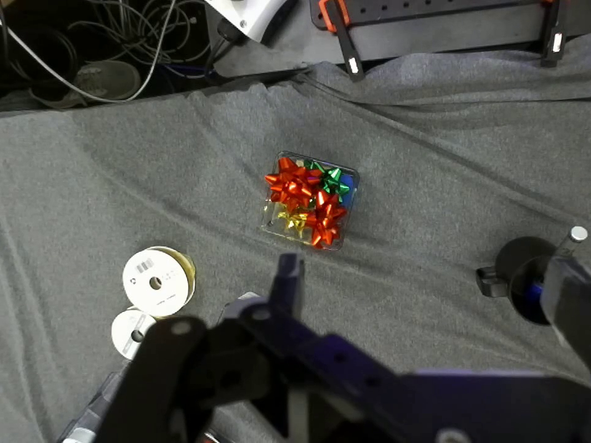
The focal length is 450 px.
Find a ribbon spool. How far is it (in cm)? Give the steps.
Pixel: (159, 274)
Endpoints: (125, 264), (191, 297)
Apparent size = √((191 − 125)² + (297 − 264)²) = 74 px
Actual size ≈ 11.3 cm
Distance from the camera = focal length × actual size ÷ apparent size = 450 × 11.3 ÷ 74 = 68.7 cm
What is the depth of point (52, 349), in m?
0.748
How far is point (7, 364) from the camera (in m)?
0.763
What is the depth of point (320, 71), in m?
0.589
